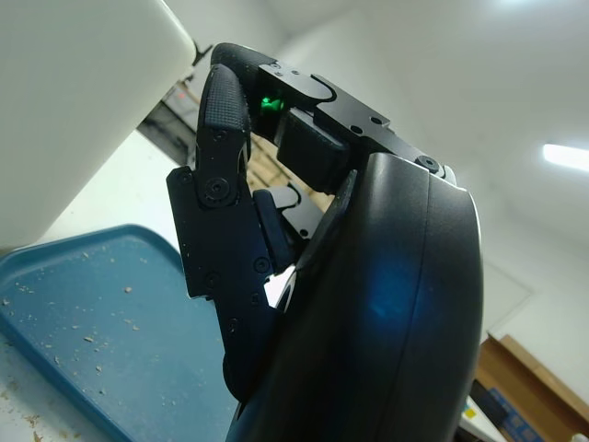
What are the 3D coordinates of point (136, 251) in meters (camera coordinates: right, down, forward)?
(-0.139, 0.032, 0.257)

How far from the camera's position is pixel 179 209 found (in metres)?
0.077

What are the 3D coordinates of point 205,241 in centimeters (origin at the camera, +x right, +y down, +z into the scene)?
(-2.2, 0.7, 7.6)

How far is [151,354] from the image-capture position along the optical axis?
0.190 meters

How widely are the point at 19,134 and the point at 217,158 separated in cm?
11.4

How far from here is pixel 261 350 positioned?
0.239 ft

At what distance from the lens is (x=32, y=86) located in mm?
115

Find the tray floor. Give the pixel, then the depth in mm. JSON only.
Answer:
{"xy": [102, 341], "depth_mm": 170}

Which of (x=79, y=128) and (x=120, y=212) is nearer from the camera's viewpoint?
(x=79, y=128)

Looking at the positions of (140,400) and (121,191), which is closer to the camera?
(140,400)

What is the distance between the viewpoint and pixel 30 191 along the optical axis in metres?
0.144

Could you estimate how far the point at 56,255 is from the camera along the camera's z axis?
0.186 metres

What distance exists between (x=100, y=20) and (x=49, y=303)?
0.503ft

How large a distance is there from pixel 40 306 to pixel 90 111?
113mm

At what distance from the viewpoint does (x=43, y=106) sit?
0.123 m

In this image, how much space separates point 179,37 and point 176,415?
21.9 centimetres

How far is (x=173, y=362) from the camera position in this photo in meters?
0.199

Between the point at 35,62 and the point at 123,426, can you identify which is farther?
the point at 123,426
